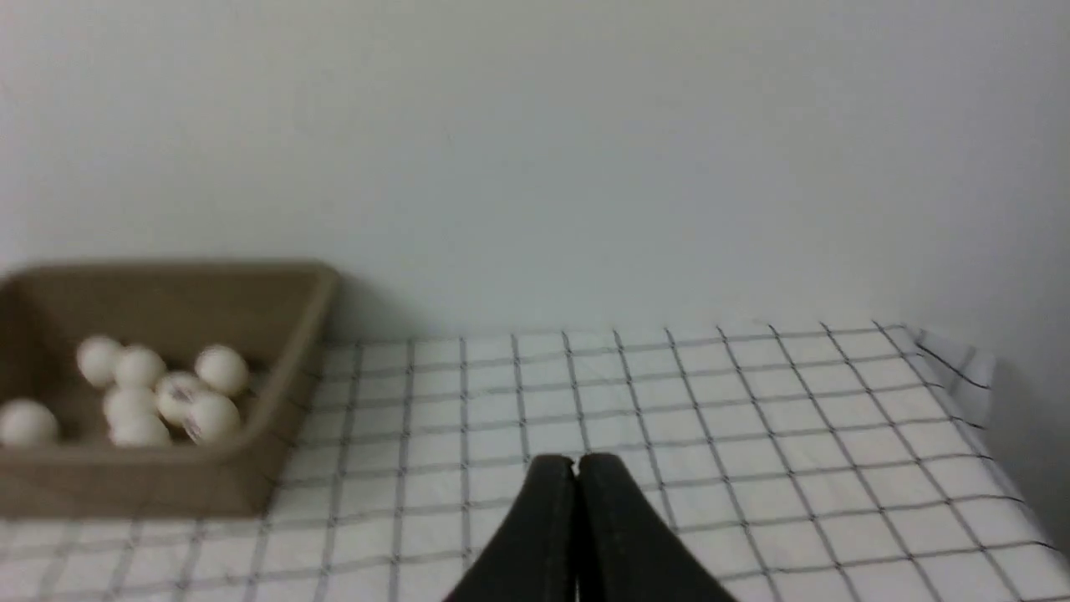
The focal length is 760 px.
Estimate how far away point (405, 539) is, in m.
0.521
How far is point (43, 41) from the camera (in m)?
0.552
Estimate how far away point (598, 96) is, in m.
0.574
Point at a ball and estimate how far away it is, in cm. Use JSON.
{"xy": [221, 366], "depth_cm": 62.8}
